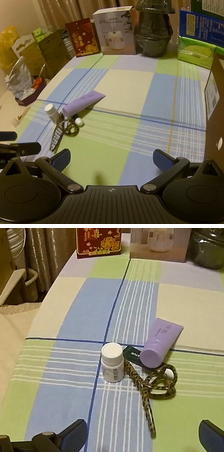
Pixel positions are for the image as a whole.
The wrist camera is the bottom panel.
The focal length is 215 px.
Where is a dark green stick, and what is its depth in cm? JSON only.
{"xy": [133, 355], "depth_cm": 29.0}
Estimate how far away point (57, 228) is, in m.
1.128
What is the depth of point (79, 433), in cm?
12.7
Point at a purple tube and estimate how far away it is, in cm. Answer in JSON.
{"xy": [161, 343], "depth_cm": 26.1}
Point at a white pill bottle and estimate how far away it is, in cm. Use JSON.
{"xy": [112, 366], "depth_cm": 24.2}
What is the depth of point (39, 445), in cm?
8.3
